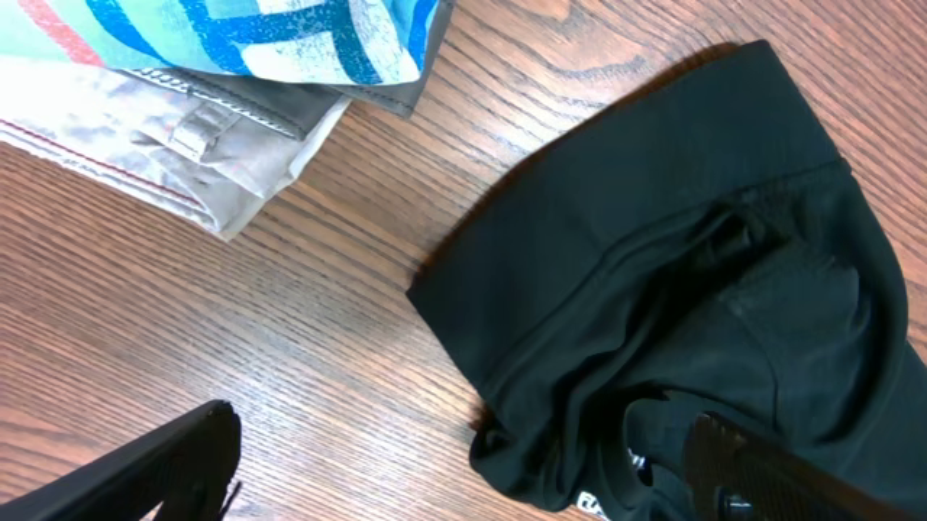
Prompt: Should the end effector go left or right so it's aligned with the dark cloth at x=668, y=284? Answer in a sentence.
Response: For the dark cloth at x=668, y=284, it's right.

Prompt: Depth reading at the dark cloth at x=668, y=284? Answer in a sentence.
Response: The depth is 21.2 centimetres.

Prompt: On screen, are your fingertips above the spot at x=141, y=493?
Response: Yes.

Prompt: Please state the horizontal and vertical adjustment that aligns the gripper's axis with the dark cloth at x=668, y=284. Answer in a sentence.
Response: Move 9.2 centimetres to the right and 3.1 centimetres down.

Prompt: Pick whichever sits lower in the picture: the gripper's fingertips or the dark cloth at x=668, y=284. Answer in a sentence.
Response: In the picture, the gripper's fingertips appear lower than the dark cloth at x=668, y=284.

